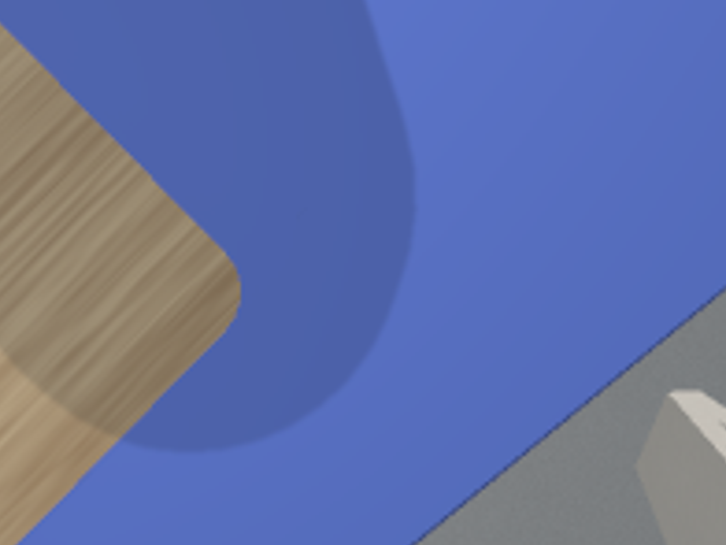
The distance from the camera to point (164, 446) is 22.0 centimeters.
The distance from the camera to point (216, 94) is 21.5 centimeters.
The distance from the camera to point (450, 472) is 24.3 centimeters.
The distance from the camera to point (24, 228) is 20.3 centimeters.
The distance from the camera to point (357, 257) is 23.0 centimeters.
